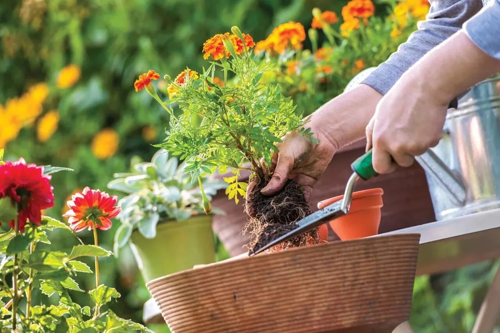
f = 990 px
Find the distance between the orange plastic pot at pixel (358, 215) and the camera. Report lengths in centimetres. Answer in a sentence.
By my estimate, the orange plastic pot at pixel (358, 215) is 133 cm from the camera.
how far away is the green plastic pot at pixel (174, 247) from the camera in this shot
Report lengths in centimetres. Answer in a sentence.
In camera coordinates, the green plastic pot at pixel (174, 247) has a depth of 183 cm.
How far does the camera sit from the wide terracotta pot at pixel (333, 183) (centimetres)? Answer in a sentence.
The wide terracotta pot at pixel (333, 183) appears at a camera distance of 153 cm.
How much distance separates the camera from point (471, 30) (centimetres)? Answer in a sentence.
Relative to the camera, point (471, 30) sits at a depth of 109 cm.
Quick check: how far is the wide terracotta pot at pixel (333, 183) from the plant root ball at pixel (277, 216) (centimetres)? Answer in a sentence.
The distance from the wide terracotta pot at pixel (333, 183) to the plant root ball at pixel (277, 216) is 28 cm.
Give the depth of the plant root ball relative to the camera. Report lengths in centimetres. Answer in a sentence.
Relative to the camera, the plant root ball sits at a depth of 127 cm.
